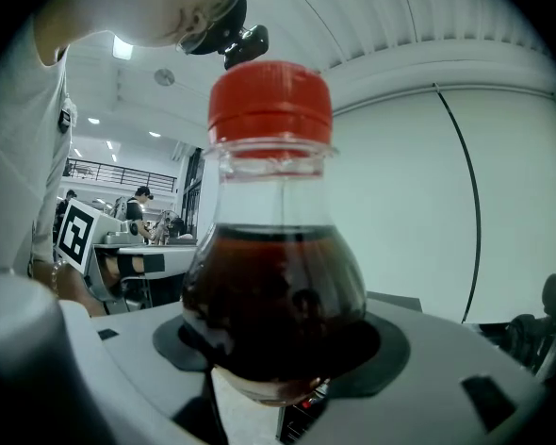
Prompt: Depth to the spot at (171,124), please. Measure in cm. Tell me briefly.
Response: Estimated at 154.8 centimeters.

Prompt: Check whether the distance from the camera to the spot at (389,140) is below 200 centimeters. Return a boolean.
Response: true

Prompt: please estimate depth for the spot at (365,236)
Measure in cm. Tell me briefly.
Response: It's roughly 105.2 centimeters from the lens.

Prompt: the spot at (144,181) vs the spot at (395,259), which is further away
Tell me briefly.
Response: The spot at (144,181), I'd say.

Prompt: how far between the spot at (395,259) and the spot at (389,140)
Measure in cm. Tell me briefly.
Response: Around 93.8 centimeters.

